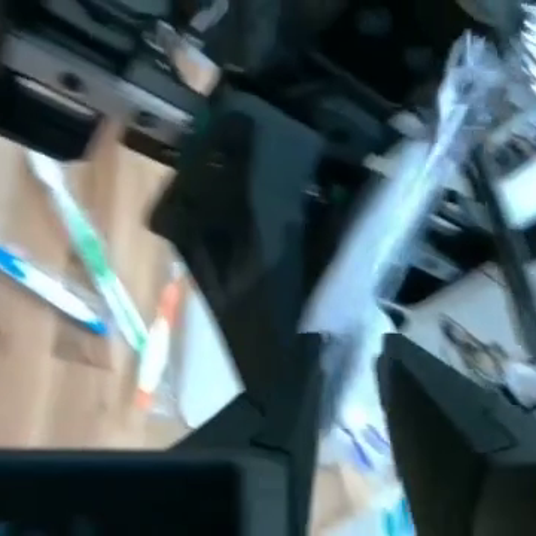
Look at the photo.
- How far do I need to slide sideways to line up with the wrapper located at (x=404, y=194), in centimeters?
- right 1.3 centimeters
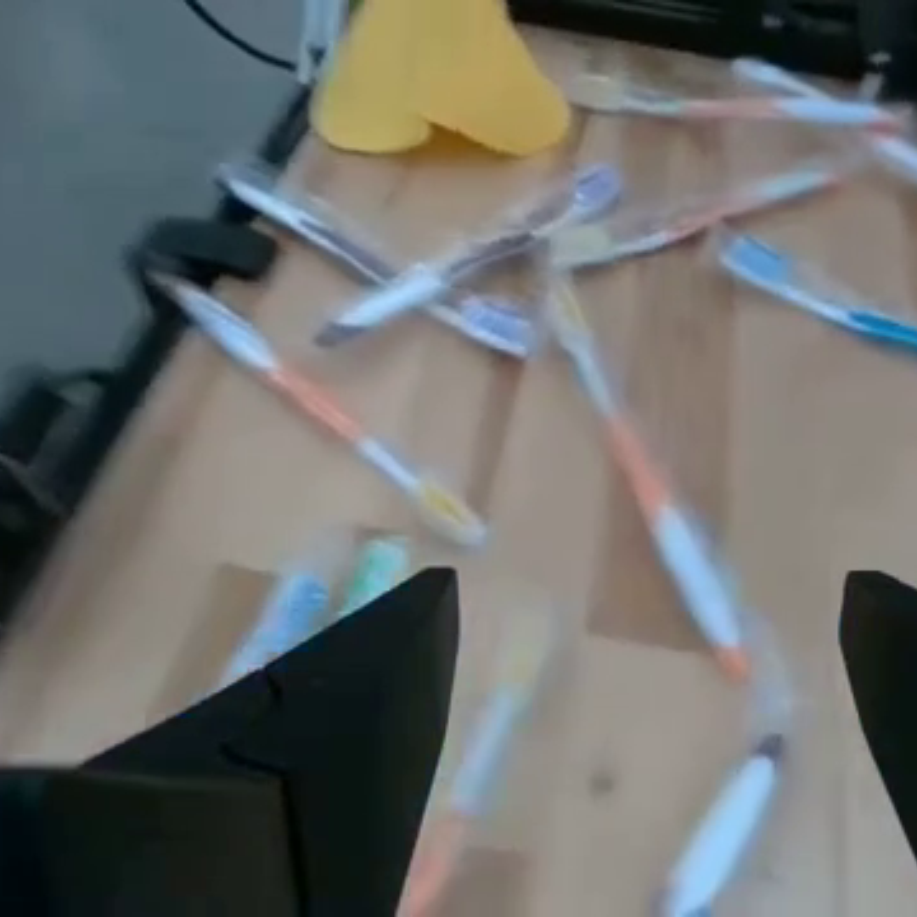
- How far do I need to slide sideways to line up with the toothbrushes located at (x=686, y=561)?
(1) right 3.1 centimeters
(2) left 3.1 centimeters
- 1
